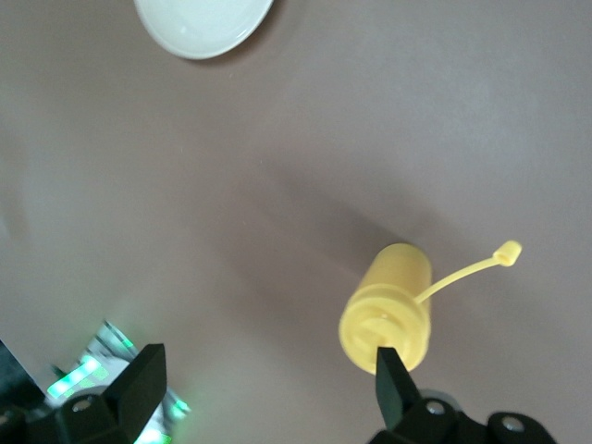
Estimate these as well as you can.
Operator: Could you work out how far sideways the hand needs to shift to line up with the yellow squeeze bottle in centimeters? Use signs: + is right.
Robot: 7.3
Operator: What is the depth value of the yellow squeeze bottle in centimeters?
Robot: 24.7
